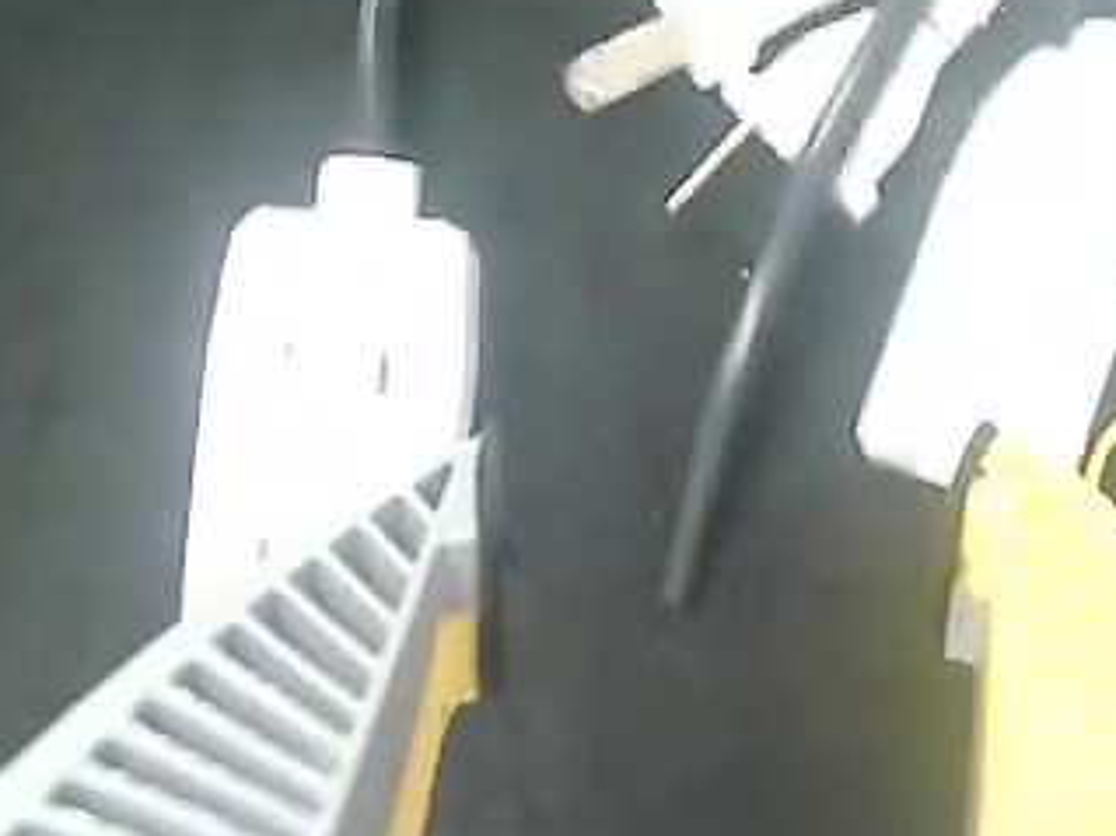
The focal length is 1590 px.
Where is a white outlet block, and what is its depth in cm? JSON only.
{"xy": [330, 358], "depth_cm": 19.2}
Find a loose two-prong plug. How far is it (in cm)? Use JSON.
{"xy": [781, 12], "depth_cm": 20.0}
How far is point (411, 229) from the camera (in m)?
0.19
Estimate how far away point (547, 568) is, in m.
0.20
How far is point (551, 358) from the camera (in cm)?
20.4
